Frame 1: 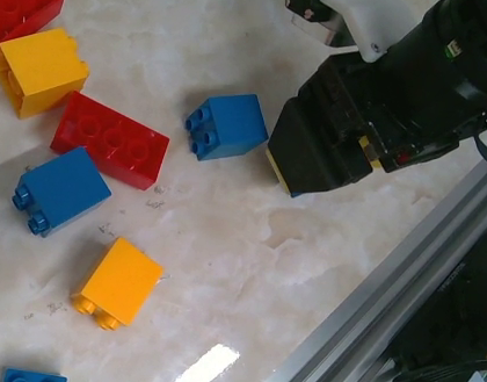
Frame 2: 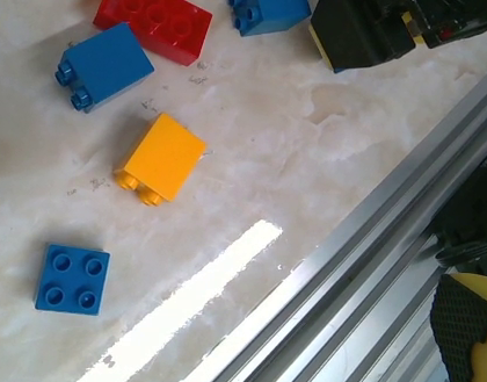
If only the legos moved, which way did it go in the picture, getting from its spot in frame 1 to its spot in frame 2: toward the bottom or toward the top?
Toward the top.
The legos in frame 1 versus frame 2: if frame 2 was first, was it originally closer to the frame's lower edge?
No.
